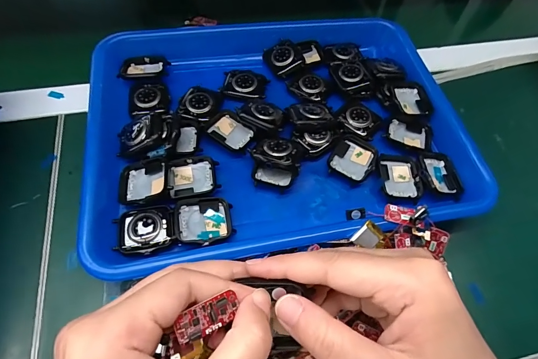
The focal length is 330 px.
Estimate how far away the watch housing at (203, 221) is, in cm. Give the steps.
Edge pixels: (174, 221), (231, 221)
Physical span ≈ 4.4 cm
Span in pixels = 231 - 174 = 57 px
Distance from the camera = focal length × physical span / span in pixels = 330 × 4.4 / 57 = 25.5 cm
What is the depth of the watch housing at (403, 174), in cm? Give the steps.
Edge pixels: (399, 155), (399, 198)
Physical span ≈ 3.8 cm
Span in pixels = 198 - 155 = 43 px
Distance from the camera = focal length × physical span / span in pixels = 330 × 3.8 / 43 = 29.2 cm
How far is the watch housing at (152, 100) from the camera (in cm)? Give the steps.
Edge pixels: (128, 100), (170, 100)
Physical span ≈ 3.9 cm
Span in pixels = 170 - 128 = 42 px
Distance from the camera = focal length × physical span / span in pixels = 330 × 3.9 / 42 = 30.6 cm
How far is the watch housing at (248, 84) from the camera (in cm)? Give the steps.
Edge pixels: (224, 79), (265, 89)
Physical span ≈ 4.2 cm
Span in pixels = √((265 - 224)² + (89 - 79)²) = 42 px
Distance from the camera = focal length × physical span / span in pixels = 330 × 4.2 / 42 = 33.0 cm
